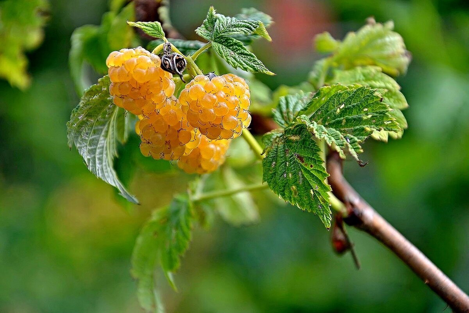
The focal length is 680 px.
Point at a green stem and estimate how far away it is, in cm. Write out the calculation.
Location: (229, 192)
Edges: (192, 199), (267, 185)
Size in the image = √((267 − 192)² + (199 − 185)²) = 76 px
True size ≈ 2.8 cm
Depth = focal length × true size / size in the image = 680 × 2.8 / 76 = 25.1 cm
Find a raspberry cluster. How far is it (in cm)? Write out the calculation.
Location: (183, 116)
Edges: (106, 62), (231, 138)
Size in the image = √((231 − 106)² + (138 − 62)²) = 146 px
True size ≈ 3.8 cm
Depth = focal length × true size / size in the image = 680 × 3.8 / 146 = 17.7 cm
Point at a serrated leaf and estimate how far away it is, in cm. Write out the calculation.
Location: (98, 133)
Edges: (90, 87), (128, 200)
Size in the image = √((128 − 90)² + (200 − 87)²) = 119 px
True size ≈ 3.3 cm
Depth = focal length × true size / size in the image = 680 × 3.3 / 119 = 18.9 cm
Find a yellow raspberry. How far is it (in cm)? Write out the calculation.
Location: (217, 105)
Edges: (183, 89), (250, 121)
Size in the image = √((250 − 183)² + (121 − 89)²) = 74 px
True size ≈ 1.9 cm
Depth = focal length × true size / size in the image = 680 × 1.9 / 74 = 17.5 cm
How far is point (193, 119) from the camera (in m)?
0.17
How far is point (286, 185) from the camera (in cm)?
19.2
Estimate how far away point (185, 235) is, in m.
0.23
